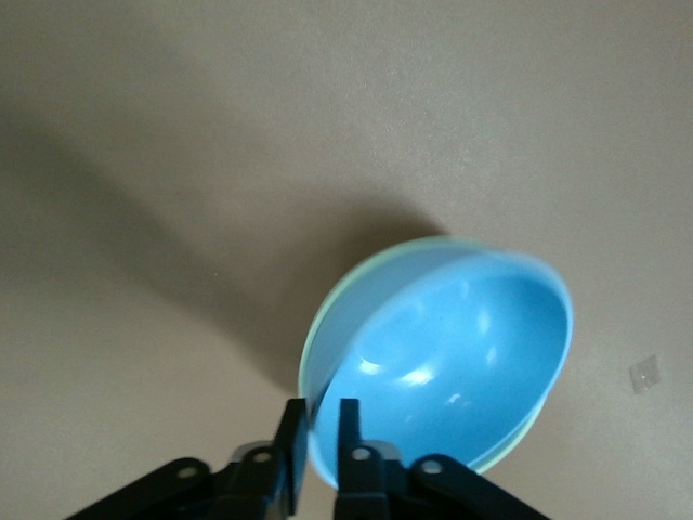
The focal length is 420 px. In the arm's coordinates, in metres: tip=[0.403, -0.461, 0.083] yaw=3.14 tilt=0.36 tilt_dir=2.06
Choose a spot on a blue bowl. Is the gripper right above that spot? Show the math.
Blue bowl: pixel (444, 330)
Where the gripper would land: (312, 356)
Error right in the picture ≈ 0.068 m
Error up in the picture ≈ 0.005 m
Picture right, in the arm's axes = (cos(yaw), sin(yaw)) = (cos(3.14), sin(3.14)) = (-1.000, 0.002)
Picture up, in the arm's axes = (-sin(yaw), cos(yaw)) = (-0.002, -1.000)
Move = error right * picture right + error up * picture up = 0.068 * (-1.000, 0.002) + 0.005 * (-0.002, -1.000) = (-0.068, -0.005) m
Goal = tip + move = (0.403, -0.461) + (-0.068, -0.005) = (0.335, -0.466) m
Length of the move = sqrt((-0.068)^2 + (-0.005)^2) = 0.068 m
Lined up (within 0.02 m)? 0.068 >= 0.02, so no
